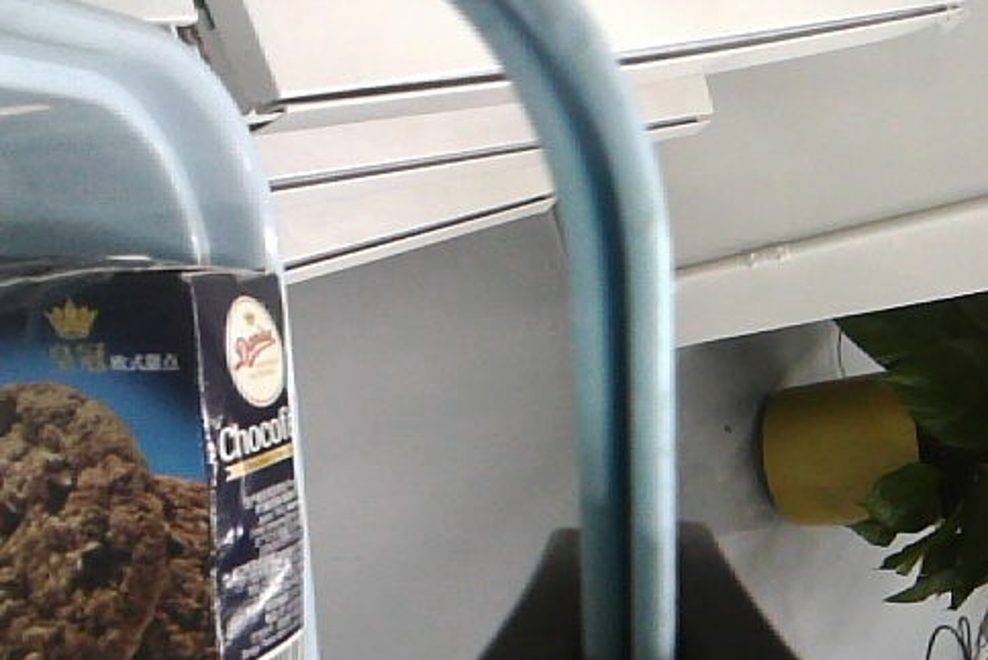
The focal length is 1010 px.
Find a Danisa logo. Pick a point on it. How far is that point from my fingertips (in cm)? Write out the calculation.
Where the fingertips would meet: at (633, 595), depth ≈ 12.0 cm
Danisa logo: at (256, 354), depth ≈ 22.1 cm
Forward = object depth − fingertip depth = 22.1 − 12.0 = 10.1 cm
Right of the fingertips ≈ -8.2 cm
Down from the fingertips ≈ -2.8 cm
Distance = √(forward² + right² + down²) = √(10.1² + (-8.2)² + (-2.8)²) = 13.3 cm
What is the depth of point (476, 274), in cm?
136.6
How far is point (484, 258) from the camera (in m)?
1.383
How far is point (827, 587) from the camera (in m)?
1.901
